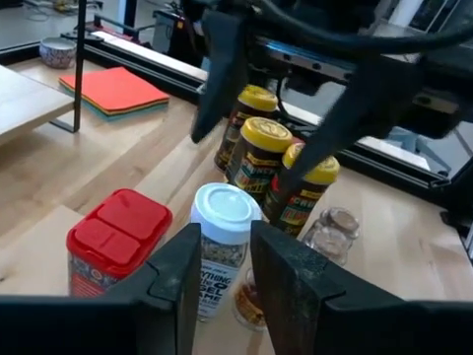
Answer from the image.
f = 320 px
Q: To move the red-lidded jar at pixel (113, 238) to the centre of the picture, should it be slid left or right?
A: right
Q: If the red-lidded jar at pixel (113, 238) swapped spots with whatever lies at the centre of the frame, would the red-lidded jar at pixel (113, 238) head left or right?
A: right
